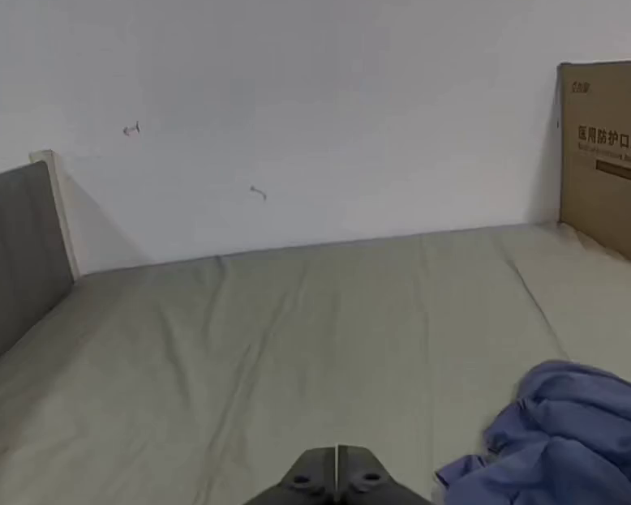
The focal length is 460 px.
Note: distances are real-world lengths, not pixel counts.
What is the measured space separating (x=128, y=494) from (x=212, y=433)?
0.452 feet

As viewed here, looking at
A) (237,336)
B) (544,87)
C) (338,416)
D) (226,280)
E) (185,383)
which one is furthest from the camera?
(544,87)

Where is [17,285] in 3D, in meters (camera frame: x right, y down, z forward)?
(-0.686, 0.073, 0.922)

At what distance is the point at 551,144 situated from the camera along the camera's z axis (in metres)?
1.27

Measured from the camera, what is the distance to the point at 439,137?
1244mm

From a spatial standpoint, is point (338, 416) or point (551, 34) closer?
point (338, 416)

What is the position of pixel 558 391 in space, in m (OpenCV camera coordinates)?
(0.288, 0.165, 0.482)

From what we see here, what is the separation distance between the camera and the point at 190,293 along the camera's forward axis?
1032mm

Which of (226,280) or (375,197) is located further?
(375,197)

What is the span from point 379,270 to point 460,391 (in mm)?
487

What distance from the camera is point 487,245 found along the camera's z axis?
115.0 centimetres

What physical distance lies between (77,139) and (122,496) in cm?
104.1

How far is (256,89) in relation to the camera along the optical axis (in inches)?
46.31

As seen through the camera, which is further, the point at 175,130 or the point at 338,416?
the point at 175,130

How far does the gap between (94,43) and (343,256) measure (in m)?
0.90

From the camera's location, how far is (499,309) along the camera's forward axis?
31.59 inches

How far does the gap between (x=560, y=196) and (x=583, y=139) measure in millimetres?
225

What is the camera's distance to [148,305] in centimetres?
98.7

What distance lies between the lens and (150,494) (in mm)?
459

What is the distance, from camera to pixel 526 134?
1.25 meters

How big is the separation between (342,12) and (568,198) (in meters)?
0.86

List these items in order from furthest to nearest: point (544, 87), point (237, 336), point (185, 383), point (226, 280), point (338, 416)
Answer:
point (544, 87) → point (226, 280) → point (237, 336) → point (185, 383) → point (338, 416)

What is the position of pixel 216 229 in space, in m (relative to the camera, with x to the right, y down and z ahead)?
(-0.281, -0.065, 1.286)
